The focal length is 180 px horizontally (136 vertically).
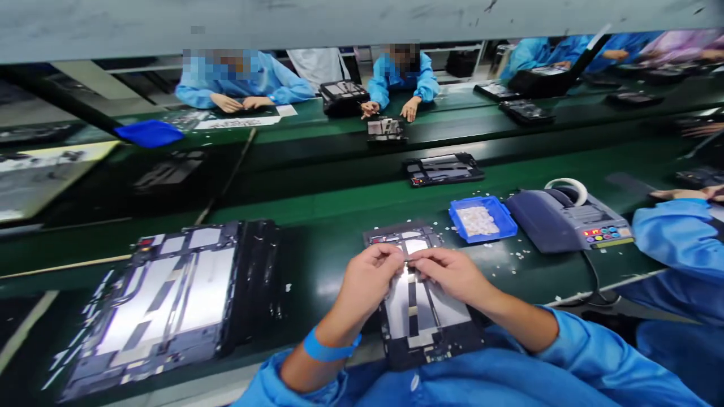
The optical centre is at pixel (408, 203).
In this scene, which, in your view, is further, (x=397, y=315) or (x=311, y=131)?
(x=311, y=131)

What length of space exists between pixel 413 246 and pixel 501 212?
0.257 m

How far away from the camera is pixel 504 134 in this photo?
0.745m

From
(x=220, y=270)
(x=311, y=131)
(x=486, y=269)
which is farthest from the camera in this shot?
(x=311, y=131)

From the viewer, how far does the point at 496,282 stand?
39.4 cm

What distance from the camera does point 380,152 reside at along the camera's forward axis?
73.6 cm

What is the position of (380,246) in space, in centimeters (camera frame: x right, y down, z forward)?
(-4.3, 8.7, 27.4)

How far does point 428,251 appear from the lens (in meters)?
0.280

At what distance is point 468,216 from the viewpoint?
19.13 inches

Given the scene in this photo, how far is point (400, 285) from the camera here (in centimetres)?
32.6

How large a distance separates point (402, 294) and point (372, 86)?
42.91 inches

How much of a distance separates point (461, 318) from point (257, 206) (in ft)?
2.061

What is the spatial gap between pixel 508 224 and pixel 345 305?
1.318ft

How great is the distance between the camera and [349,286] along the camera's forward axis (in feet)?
0.773

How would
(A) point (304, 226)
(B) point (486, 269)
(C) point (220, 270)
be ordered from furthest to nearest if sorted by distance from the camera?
(A) point (304, 226)
(B) point (486, 269)
(C) point (220, 270)

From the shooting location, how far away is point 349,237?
1.501 ft

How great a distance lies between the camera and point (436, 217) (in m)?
0.496

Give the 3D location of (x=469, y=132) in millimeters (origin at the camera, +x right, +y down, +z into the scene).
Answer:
(256, -394, 759)

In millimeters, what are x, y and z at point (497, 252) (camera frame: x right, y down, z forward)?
(216, 159, 439)

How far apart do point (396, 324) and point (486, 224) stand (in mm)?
346

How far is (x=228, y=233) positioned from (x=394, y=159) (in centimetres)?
64.0

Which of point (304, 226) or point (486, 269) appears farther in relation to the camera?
point (304, 226)

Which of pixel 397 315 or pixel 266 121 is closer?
pixel 397 315
